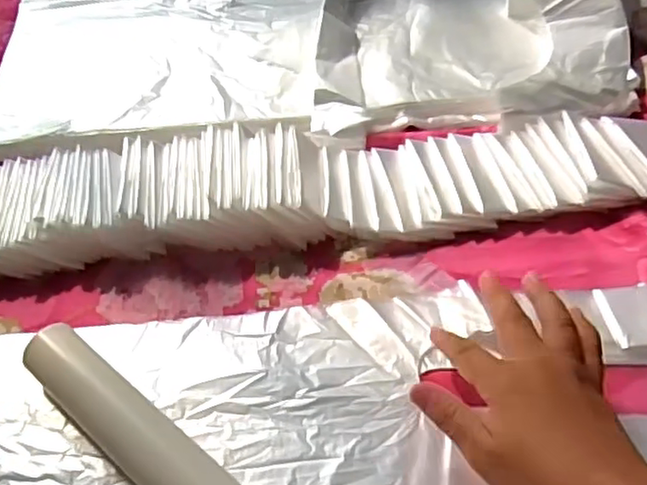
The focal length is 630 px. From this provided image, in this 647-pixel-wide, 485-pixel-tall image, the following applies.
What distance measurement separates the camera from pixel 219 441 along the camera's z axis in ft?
1.287

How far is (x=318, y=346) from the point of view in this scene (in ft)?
1.424

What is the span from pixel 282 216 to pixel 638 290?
25.0 cm

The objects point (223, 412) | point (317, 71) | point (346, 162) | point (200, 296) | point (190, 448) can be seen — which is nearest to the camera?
point (190, 448)

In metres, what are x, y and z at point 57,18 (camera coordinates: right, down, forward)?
(-0.293, -0.248, 0.667)

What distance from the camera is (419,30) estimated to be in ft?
2.112

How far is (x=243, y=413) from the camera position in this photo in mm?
405

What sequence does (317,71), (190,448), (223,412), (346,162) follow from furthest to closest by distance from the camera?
(317,71), (346,162), (223,412), (190,448)

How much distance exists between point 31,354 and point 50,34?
40.5cm

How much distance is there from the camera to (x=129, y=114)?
562mm

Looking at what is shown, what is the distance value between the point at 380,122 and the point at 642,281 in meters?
0.240

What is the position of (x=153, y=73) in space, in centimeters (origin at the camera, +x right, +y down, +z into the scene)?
(-16.9, -16.7, 61.0)

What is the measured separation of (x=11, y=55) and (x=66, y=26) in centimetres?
7.0

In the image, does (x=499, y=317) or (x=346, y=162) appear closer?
(x=499, y=317)

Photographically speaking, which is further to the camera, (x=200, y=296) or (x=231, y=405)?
(x=200, y=296)

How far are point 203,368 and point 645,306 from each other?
0.983 feet

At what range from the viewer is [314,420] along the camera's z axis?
402 mm

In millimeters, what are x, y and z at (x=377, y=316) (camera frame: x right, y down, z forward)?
(36, 52, 449)

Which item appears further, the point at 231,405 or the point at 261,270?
the point at 261,270

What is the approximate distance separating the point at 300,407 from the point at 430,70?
0.349m

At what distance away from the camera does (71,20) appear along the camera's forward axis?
26.29 inches

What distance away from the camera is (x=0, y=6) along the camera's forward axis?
0.723 meters

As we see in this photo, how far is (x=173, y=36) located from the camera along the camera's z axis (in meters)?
0.649
